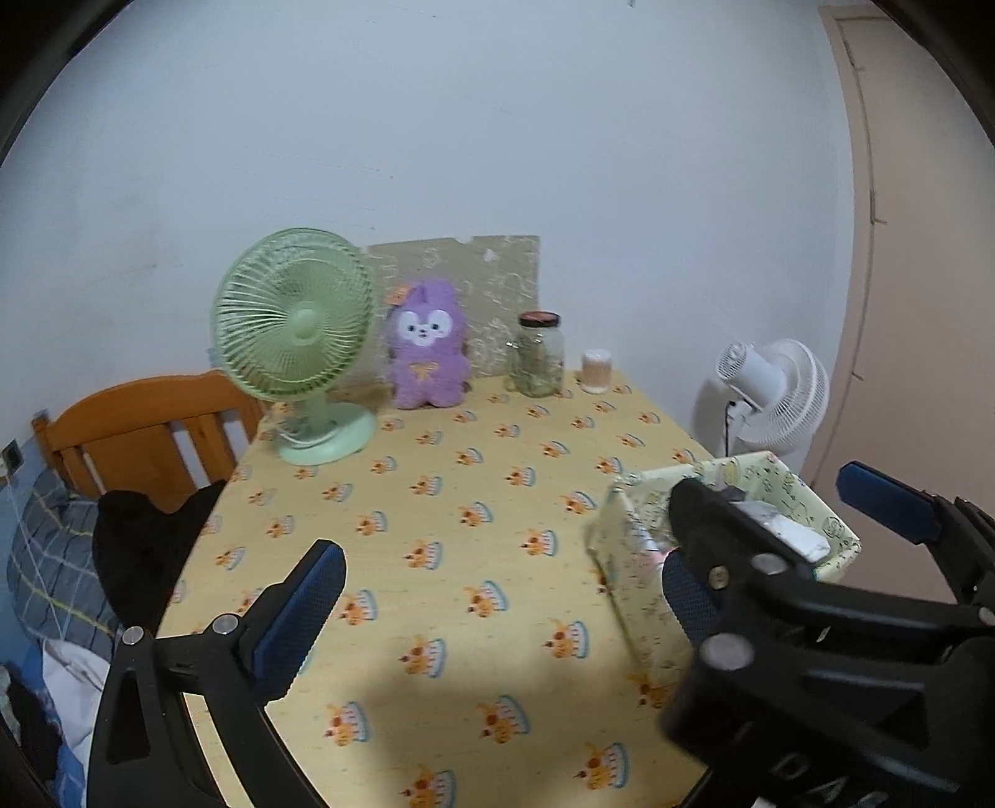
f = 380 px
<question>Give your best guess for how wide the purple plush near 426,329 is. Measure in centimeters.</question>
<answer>Maybe 12.6 centimeters.</answer>
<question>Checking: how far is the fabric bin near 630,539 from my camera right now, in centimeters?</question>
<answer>Depth: 26.3 centimeters.</answer>
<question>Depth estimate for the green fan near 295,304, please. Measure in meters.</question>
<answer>The green fan near 295,304 sits about 0.367 meters away.</answer>
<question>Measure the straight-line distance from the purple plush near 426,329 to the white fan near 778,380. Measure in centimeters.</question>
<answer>The distance is about 73.8 centimeters.</answer>
